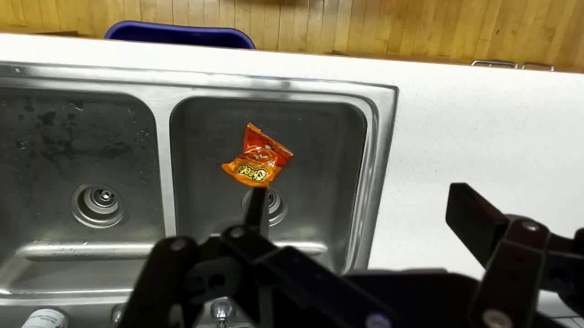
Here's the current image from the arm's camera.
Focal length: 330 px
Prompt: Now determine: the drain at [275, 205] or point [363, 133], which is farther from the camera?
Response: The drain at [275, 205]

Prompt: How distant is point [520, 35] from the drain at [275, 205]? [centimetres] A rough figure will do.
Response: 146 centimetres

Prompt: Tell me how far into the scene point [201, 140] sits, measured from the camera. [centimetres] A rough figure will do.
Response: 71 centimetres

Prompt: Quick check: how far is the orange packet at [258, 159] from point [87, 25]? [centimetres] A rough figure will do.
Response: 103 centimetres

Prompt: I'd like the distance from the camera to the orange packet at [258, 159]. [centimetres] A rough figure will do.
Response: 75 centimetres

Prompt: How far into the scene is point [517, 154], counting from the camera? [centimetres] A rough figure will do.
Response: 68 centimetres

